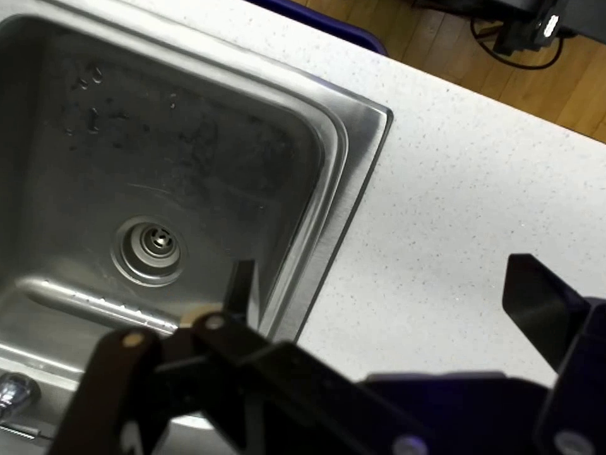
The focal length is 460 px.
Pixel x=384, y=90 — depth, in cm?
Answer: 44.9
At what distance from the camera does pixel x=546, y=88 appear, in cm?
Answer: 127.1
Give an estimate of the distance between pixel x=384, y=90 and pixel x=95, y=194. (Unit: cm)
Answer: 42.9
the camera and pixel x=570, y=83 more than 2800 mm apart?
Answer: nope
